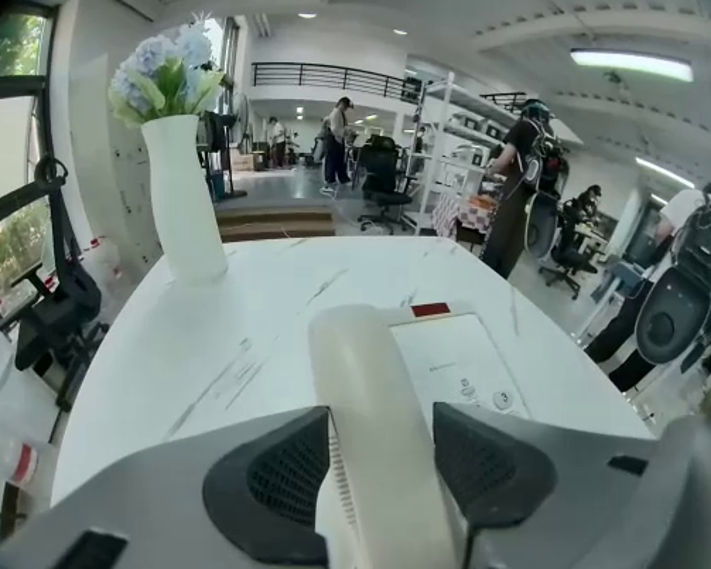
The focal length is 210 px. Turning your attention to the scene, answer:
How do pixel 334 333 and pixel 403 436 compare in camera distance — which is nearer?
pixel 403 436

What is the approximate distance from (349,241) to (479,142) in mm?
3136

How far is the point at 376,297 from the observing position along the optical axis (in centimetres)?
31.3

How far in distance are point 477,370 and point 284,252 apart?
379 mm

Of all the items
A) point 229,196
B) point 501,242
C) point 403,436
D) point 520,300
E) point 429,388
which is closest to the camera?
point 403,436

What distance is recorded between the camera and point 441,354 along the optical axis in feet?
0.510

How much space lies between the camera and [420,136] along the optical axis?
256.7 cm

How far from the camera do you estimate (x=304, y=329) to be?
0.828 feet

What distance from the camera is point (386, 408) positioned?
10.5 cm

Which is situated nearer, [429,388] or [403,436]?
[403,436]

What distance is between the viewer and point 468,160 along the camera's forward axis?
2.461 m

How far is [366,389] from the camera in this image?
11.3cm

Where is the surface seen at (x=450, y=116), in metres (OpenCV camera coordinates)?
(1.053, -2.042, 2.078)

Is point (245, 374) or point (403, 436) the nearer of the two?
point (403, 436)

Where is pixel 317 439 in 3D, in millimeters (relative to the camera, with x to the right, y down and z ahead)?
(-18, 66, 78)

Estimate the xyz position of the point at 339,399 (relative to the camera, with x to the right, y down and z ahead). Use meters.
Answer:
(-0.010, 0.066, 0.112)

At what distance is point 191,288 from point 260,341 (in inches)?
7.12

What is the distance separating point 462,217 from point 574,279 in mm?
2237

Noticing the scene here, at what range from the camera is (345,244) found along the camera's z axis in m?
0.468

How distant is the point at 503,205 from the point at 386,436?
1802 millimetres

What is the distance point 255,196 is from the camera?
293.9cm

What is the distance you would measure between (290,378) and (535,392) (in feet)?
0.909

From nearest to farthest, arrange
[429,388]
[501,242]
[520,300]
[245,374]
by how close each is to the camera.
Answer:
1. [429,388]
2. [245,374]
3. [520,300]
4. [501,242]
